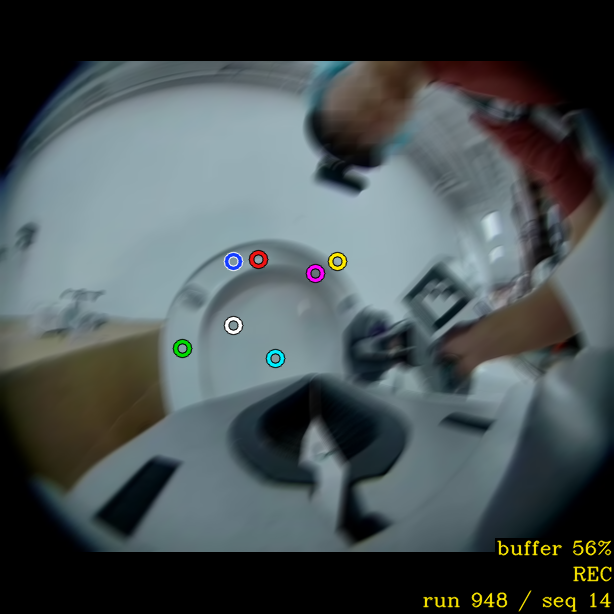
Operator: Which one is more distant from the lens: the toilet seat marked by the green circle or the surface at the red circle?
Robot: The surface at the red circle.
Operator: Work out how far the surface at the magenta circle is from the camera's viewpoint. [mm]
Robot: 265 mm.
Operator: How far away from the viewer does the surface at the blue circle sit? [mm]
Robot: 207 mm.
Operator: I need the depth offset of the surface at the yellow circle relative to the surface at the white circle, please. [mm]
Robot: 342 mm.
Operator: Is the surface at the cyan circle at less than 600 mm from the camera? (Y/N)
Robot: Y.
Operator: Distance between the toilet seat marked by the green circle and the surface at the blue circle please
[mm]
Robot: 149 mm.
